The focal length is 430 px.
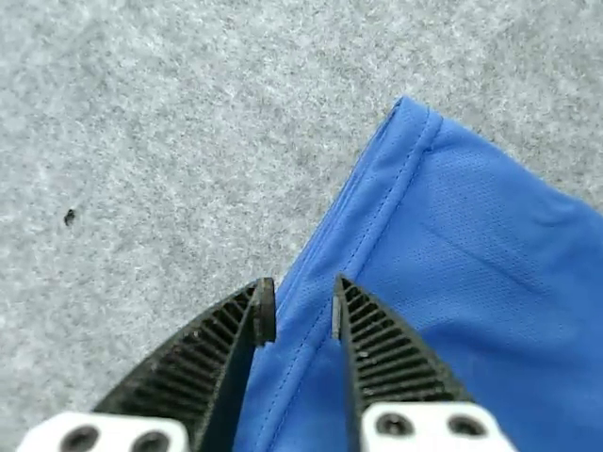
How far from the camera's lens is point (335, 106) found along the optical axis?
0.576 ft

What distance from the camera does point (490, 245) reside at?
0.518 feet

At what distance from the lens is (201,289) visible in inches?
6.52

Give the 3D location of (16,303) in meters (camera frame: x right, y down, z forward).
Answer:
(-0.104, 0.032, 0.163)

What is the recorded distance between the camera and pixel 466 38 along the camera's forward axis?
0.182 meters

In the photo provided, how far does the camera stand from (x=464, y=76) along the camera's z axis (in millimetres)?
179

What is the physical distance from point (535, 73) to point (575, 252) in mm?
77

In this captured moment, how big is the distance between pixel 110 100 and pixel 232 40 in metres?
0.055

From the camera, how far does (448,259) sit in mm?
153

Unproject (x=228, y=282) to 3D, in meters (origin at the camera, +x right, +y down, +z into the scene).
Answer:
(-0.024, 0.024, 0.166)

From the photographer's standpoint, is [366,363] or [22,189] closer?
[366,363]

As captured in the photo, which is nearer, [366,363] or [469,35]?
[366,363]

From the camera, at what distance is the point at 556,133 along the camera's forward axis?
179 mm

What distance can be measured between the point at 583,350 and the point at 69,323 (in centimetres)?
18.7

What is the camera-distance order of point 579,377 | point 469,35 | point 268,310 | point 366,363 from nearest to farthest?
point 366,363 < point 268,310 < point 579,377 < point 469,35

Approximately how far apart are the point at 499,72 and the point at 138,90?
15.0 cm

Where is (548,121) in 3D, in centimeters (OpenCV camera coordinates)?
(10.8, -4.2, 18.0)

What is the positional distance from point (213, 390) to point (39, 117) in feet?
0.464

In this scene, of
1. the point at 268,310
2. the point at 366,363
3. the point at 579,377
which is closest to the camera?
the point at 366,363

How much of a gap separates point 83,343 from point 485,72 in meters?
0.194

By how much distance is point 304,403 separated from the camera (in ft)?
0.492

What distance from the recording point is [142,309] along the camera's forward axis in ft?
0.539

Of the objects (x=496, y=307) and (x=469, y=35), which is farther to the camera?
(x=469, y=35)
